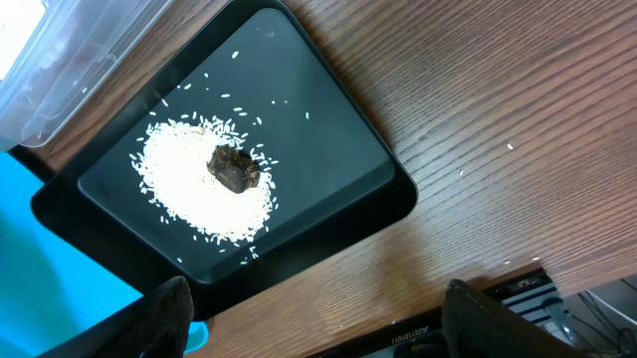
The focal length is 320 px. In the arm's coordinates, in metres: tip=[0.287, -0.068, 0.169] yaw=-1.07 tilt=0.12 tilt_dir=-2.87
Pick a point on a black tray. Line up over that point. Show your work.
Black tray: pixel (345, 187)
Where the gripper would land: (323, 103)
Gap right in the picture ≈ 0.020 m
Gap up in the picture ≈ -0.075 m
Picture right, in the arm's axes = (cos(yaw), sin(yaw)) = (cos(-1.07), sin(-1.07)) = (0.480, -0.877)
Picture up, in the arm's axes = (-sin(yaw), cos(yaw)) = (0.877, 0.480)
Move = gap right × picture right + gap up × picture up = 0.020 × (0.480, -0.877) + (-0.075) × (0.877, 0.480) = (-0.056, -0.054) m
New position = tip + move = (0.287, -0.068) + (-0.056, -0.054) = (0.231, -0.122) m
Distance to move = √((-0.056)² + (-0.054)²) = 0.078 m
Already lined up (within 0.02 m)? 0.078 ≥ 0.02, so no
